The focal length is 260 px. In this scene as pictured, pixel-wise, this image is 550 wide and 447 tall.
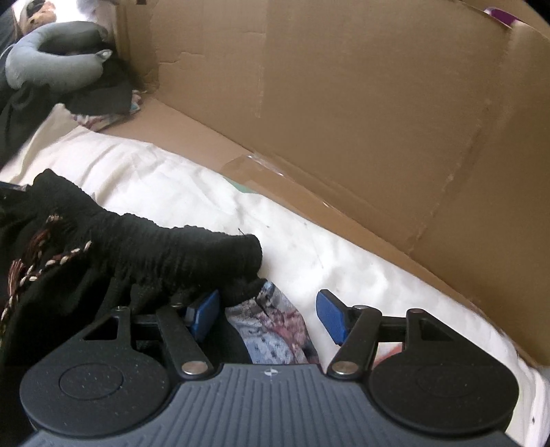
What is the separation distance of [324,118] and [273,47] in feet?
0.289

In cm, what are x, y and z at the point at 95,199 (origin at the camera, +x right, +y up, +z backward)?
(-17.4, 3.3, -20.3)

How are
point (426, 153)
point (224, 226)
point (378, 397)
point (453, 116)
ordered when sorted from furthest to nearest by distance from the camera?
1. point (224, 226)
2. point (426, 153)
3. point (453, 116)
4. point (378, 397)

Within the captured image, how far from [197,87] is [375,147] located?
0.891 feet

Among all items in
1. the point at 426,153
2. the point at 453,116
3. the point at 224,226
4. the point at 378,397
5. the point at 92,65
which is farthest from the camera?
the point at 92,65

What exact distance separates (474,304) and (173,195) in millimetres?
296

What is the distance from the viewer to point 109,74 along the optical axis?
0.356m

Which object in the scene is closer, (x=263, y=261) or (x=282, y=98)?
(x=263, y=261)

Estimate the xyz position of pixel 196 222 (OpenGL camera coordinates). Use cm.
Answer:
(-6.3, 1.0, -20.2)

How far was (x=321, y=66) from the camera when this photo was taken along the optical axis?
0.175 meters

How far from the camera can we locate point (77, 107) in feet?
0.986

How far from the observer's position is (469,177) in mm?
136

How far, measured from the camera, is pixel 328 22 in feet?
0.475

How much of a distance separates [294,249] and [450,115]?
0.493ft

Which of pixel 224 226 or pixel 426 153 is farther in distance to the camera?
pixel 224 226

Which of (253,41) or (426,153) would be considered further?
(253,41)

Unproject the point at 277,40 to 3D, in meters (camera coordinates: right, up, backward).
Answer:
(0.003, 0.179, -0.186)

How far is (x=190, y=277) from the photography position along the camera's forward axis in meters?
0.125

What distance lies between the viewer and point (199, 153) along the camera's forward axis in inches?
11.62

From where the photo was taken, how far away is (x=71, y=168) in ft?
0.776

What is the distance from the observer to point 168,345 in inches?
2.55

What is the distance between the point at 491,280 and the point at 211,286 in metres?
0.215

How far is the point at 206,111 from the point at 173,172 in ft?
0.462
